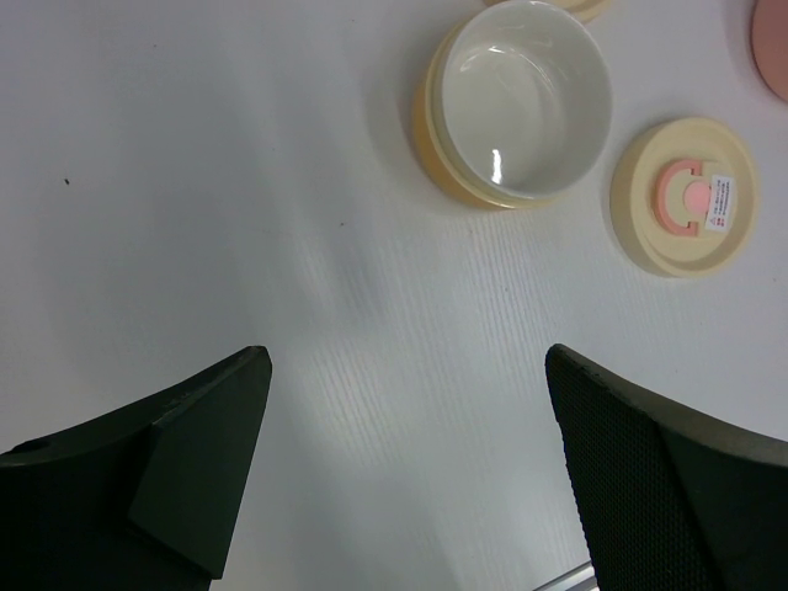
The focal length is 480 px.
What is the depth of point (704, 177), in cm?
34.4
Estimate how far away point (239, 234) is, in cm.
28.1
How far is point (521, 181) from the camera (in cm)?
31.0
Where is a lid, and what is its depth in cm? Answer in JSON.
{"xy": [685, 197], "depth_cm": 34.1}
